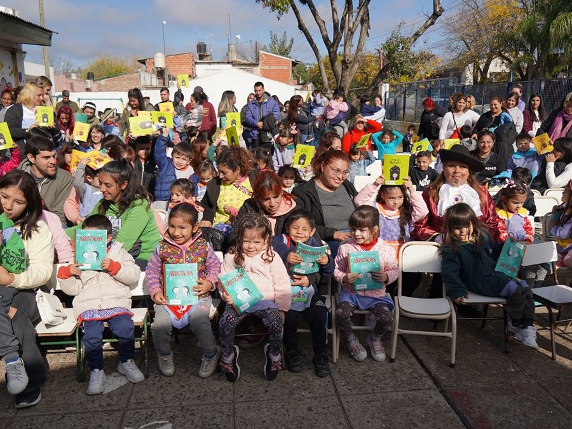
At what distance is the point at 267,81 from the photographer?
3364cm

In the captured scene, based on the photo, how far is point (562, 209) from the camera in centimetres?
483

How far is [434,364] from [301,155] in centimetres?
411

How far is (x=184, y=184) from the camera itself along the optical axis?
4.82 metres

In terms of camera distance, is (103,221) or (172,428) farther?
(103,221)

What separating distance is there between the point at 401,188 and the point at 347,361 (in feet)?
5.79

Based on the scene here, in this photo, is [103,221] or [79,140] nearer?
[103,221]

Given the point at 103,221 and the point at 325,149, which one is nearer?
the point at 103,221

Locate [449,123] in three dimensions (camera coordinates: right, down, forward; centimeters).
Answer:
(300, -167, 823)

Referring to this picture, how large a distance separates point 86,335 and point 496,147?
632cm

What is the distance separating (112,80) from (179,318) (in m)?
42.9

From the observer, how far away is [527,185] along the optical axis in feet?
18.6

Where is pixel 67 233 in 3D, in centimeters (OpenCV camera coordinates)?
(-208, 18, 421)

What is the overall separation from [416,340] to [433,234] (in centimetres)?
107

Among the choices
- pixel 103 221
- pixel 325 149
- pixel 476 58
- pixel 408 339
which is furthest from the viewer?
pixel 476 58

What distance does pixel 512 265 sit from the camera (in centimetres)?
393

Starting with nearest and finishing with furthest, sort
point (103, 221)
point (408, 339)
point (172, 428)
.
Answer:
1. point (172, 428)
2. point (103, 221)
3. point (408, 339)

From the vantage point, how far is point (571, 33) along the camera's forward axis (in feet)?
67.5

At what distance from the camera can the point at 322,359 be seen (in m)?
3.63

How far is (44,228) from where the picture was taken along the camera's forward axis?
11.8ft

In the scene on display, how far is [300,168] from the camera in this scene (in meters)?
7.12

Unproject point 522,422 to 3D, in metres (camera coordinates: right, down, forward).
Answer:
(1.62, 1.43, 3.09)

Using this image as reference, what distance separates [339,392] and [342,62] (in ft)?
49.9
